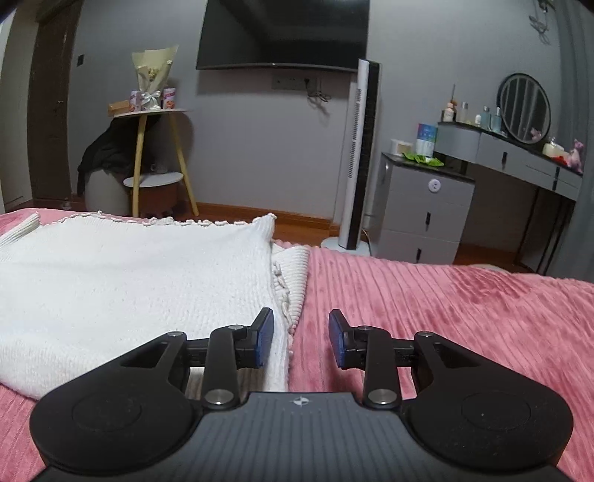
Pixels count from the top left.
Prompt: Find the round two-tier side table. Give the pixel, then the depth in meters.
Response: (153, 180), 1.4 m

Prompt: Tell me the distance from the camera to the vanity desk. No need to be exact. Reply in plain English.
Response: The camera is separated from the vanity desk by 1.0 m.

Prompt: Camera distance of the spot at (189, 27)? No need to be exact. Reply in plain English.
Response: The camera sees the spot at (189, 27) at a depth of 1.3 m.

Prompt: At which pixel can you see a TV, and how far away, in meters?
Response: (281, 33), 1.2 m

